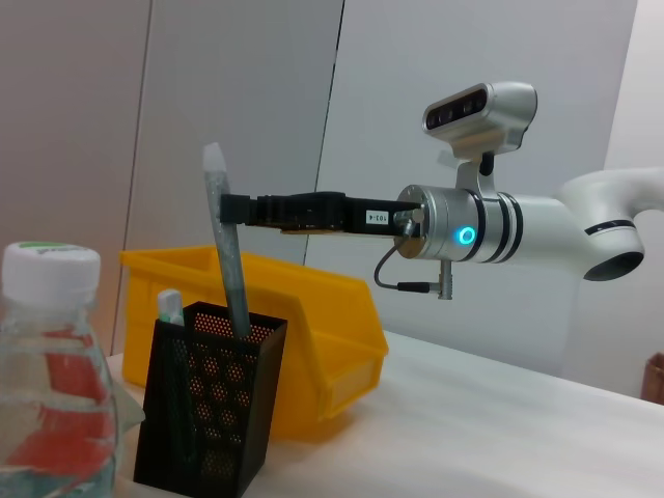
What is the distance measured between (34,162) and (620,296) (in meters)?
2.883

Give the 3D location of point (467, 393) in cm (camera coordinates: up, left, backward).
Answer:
(-16.1, -16.1, -71.8)

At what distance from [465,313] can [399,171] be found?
0.236 metres

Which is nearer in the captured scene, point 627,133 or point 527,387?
point 527,387

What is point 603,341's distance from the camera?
2951 mm

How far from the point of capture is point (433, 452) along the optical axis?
54.6cm

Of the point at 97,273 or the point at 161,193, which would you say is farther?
the point at 161,193

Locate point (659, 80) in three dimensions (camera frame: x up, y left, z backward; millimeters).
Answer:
(738, -1435, -2740)

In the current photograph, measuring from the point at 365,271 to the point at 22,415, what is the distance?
2.622 feet

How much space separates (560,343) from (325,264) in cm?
37.1

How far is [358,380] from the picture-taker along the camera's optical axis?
55.8cm

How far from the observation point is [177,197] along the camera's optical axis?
707 mm

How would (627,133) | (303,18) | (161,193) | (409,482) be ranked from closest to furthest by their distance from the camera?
(409,482) < (161,193) < (303,18) < (627,133)

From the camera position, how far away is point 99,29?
0.564 meters

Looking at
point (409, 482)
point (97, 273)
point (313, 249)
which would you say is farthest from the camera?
point (313, 249)

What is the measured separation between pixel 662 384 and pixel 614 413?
222.1 centimetres

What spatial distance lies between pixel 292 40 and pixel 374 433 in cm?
54.6

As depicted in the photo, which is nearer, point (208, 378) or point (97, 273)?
point (97, 273)

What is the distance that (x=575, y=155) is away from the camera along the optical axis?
2.856ft

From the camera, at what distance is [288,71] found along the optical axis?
0.871 metres

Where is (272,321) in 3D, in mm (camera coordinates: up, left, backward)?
(-51, 39, -465)

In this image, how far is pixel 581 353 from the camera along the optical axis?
299.1 cm

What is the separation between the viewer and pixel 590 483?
1.758 ft
